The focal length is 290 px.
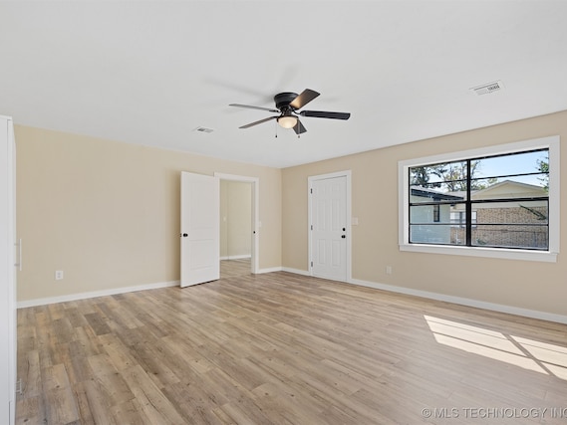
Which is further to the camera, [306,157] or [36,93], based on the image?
[306,157]

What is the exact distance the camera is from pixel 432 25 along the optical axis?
1946mm

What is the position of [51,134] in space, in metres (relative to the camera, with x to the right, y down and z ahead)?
(-3.34, -1.12, 4.25)

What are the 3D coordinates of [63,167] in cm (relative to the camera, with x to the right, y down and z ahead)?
(-323, -66, 434)

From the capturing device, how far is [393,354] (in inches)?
105

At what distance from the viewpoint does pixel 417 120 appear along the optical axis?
148 inches

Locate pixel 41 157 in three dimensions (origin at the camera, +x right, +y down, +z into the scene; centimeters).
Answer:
(-342, -77, 417)

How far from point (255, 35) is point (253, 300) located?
11.6 feet

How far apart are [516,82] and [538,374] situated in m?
2.53

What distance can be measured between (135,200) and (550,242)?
19.4 feet

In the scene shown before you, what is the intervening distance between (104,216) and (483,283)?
5683mm

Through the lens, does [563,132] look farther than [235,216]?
No

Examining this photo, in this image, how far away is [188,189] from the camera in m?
5.39

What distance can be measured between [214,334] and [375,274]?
125 inches

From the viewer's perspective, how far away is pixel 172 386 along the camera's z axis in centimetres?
219

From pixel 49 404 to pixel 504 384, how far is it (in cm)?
324

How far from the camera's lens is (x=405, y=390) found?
2.13m

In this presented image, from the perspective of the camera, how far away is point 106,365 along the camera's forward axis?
8.18 ft

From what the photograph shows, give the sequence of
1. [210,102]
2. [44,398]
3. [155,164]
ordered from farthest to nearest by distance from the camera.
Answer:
[155,164] > [210,102] > [44,398]

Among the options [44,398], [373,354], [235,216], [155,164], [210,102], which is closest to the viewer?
[44,398]

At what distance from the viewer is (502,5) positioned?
1.77 metres

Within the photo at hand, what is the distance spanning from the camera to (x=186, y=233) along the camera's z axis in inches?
210
